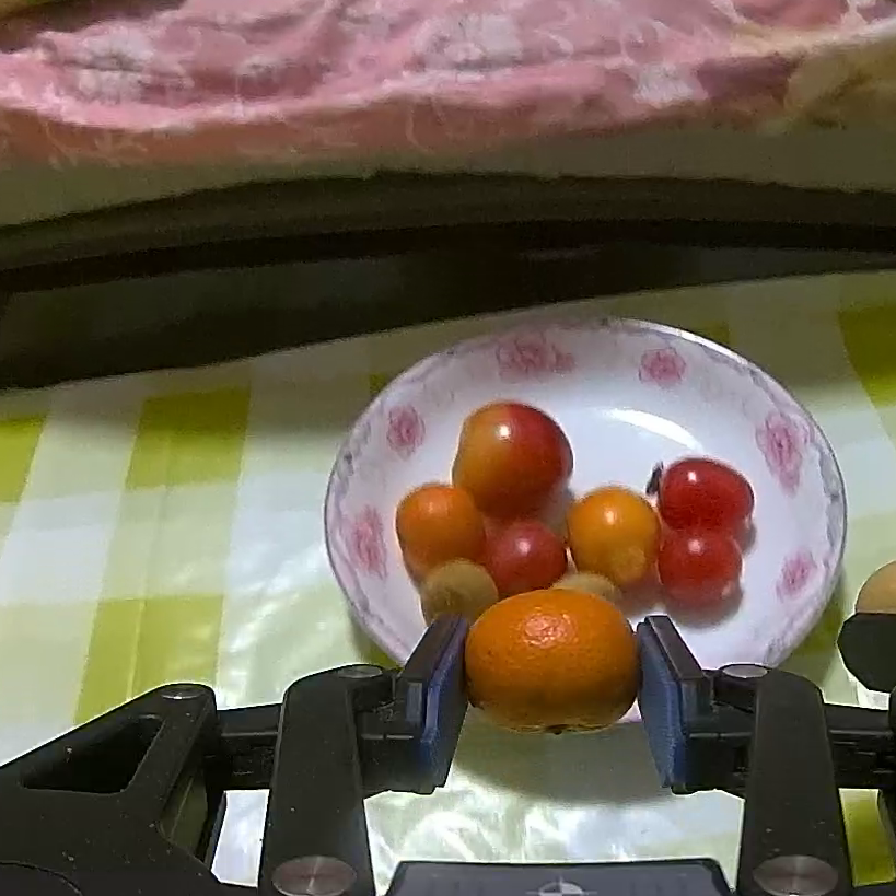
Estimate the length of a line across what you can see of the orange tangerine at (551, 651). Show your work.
Physical span ≈ 2.6 cm
Endpoints: (551, 585), (551, 731)
Span in pixels = 731 - 585 = 146 px
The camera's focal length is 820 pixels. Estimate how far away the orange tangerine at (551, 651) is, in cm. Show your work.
Distance = focal length × physical span / span in pixels = 820 × 2.6 / 146 = 14.6 cm
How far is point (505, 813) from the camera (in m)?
0.232
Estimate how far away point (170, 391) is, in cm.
35.8
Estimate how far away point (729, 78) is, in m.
0.296
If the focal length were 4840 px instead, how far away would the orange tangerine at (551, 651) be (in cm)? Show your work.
Distance = focal length × physical span / span in pixels = 4840 × 2.6 / 146 = 86.2 cm
